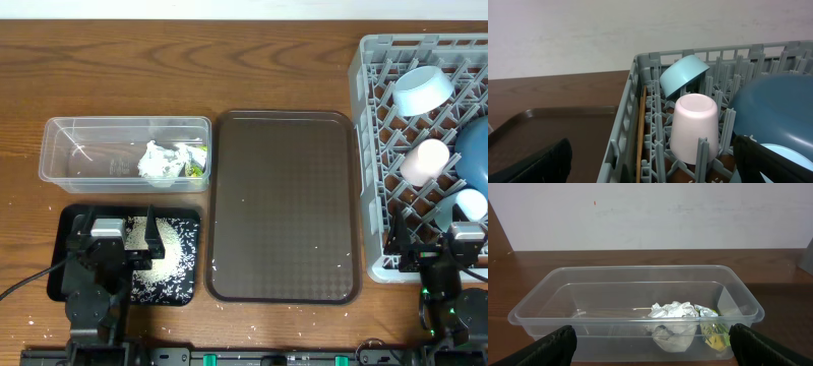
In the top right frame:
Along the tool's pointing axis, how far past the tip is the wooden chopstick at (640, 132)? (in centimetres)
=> 17.4 centimetres.
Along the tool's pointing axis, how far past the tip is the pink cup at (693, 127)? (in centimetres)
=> 10.4 centimetres.
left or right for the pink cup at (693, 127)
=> Right.
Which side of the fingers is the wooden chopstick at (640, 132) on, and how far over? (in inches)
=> 0.6 inches to the left.
